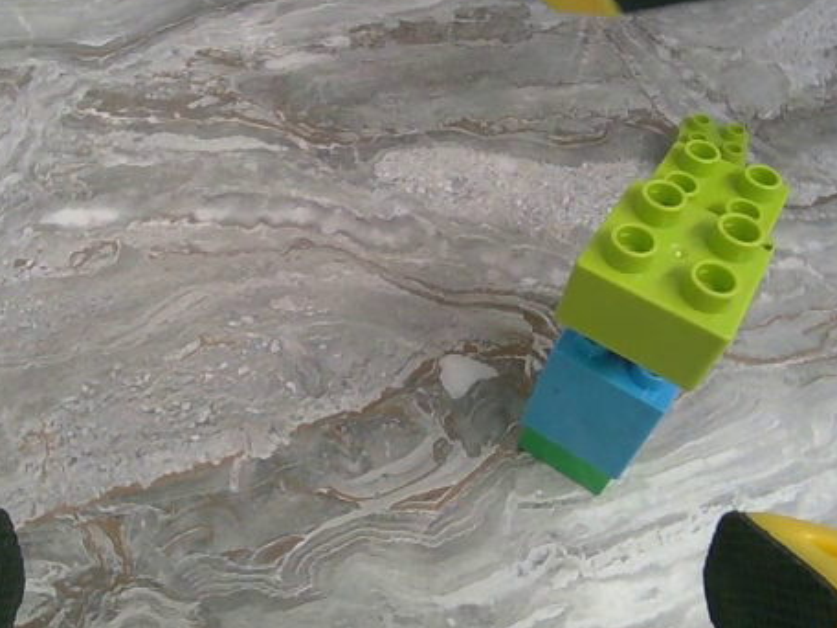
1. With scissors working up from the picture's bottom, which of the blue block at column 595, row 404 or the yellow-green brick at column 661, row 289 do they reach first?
the blue block
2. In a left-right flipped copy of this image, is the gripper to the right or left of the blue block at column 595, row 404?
right
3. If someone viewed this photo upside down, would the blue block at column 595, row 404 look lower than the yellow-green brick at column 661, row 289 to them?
no
